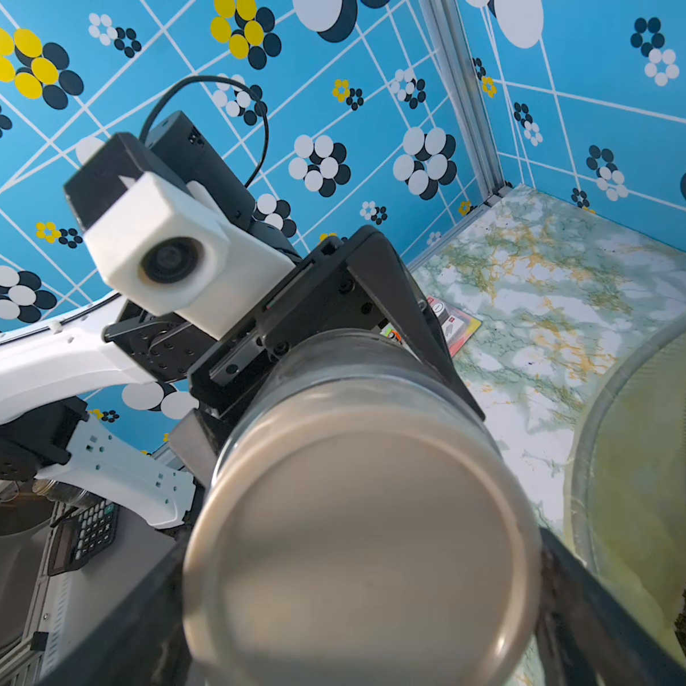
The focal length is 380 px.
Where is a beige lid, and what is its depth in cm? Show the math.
Location: (299, 563)
Edges: (193, 531), (538, 531)
Span in the image = 538 - 193 = 345 px
Real span ≈ 6.8 cm
Distance = focal length × real span / span in the image = 380 × 6.8 / 345 = 7.5 cm
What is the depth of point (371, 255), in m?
0.154
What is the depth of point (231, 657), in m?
0.078
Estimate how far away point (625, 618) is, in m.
0.062
